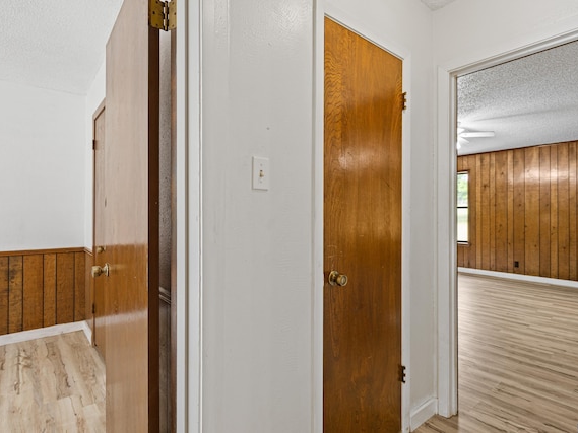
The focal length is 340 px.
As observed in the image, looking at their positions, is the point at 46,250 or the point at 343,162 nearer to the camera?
the point at 343,162

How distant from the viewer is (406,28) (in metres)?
1.89

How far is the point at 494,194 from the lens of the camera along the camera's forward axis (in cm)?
678

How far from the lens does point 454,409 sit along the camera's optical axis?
6.71ft

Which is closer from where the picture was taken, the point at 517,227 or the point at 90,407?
the point at 90,407

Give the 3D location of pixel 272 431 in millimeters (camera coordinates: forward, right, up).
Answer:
(1125, -52, -706)

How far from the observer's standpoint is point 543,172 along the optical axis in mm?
6075

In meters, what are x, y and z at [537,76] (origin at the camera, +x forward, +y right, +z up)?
(3.06, 2.27, 1.28)

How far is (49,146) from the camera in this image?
11.5 ft

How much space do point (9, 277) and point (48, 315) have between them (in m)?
0.51

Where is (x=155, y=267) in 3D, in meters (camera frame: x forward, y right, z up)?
(1.14, -0.44, -0.17)

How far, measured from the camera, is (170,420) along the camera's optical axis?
1.19 m

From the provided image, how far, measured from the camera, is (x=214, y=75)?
3.20 ft

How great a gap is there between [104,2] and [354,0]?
148cm

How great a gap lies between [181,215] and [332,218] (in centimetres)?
70

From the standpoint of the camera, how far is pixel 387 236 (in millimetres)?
1779

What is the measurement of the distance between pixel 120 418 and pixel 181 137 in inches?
47.2

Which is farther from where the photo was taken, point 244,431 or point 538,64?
point 538,64

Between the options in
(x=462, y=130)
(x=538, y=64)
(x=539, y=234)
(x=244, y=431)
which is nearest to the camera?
(x=244, y=431)

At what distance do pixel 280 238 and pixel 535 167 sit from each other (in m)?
6.87

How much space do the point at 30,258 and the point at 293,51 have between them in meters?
3.44

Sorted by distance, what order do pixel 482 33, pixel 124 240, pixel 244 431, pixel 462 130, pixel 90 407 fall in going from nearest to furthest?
pixel 244 431, pixel 124 240, pixel 482 33, pixel 90 407, pixel 462 130

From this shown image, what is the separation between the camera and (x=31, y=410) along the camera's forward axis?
7.13ft
